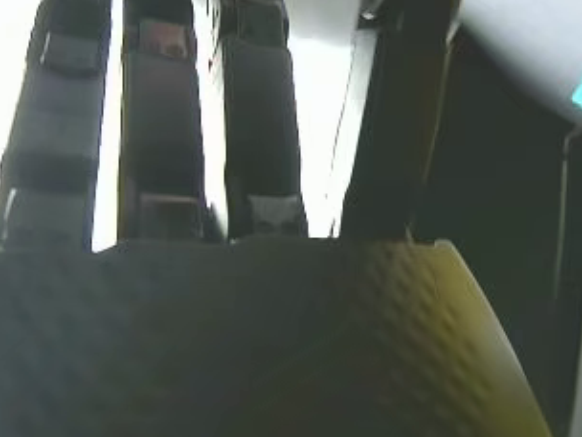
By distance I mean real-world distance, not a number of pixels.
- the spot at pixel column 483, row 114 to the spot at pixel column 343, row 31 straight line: 28.6 cm
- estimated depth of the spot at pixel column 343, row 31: 41.7 cm
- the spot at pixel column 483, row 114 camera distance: 64.3 cm
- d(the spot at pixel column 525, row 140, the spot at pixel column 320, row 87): 34.8 cm
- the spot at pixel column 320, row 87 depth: 43.3 cm
